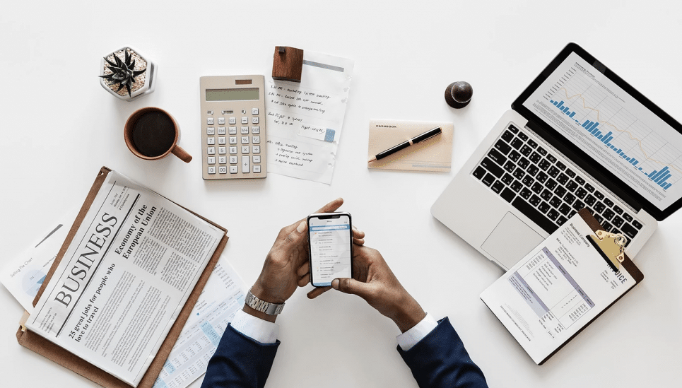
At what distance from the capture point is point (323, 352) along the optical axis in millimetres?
968

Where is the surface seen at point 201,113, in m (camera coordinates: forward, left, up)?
(0.97, 0.33, 0.19)

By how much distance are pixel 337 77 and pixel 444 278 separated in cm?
54

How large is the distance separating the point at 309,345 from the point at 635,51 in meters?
1.03

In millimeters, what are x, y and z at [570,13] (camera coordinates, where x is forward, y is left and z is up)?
(985, -544, 429)

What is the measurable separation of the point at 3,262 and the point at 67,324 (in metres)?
0.22

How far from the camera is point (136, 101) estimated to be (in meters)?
0.98

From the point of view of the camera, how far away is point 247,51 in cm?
99

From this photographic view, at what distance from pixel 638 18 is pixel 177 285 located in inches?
49.3

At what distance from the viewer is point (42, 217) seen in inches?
38.5

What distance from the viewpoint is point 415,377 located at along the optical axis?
930 mm

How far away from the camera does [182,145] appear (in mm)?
980

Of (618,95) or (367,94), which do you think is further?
(367,94)

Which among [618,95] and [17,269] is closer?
[618,95]

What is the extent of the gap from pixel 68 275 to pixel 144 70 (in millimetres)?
507

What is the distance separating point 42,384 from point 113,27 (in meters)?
0.86

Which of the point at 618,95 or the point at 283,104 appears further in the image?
the point at 283,104

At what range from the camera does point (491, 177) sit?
941mm

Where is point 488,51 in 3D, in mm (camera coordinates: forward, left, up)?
(988, -350, 338)

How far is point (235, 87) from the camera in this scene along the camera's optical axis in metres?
0.96

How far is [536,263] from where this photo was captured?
0.93m
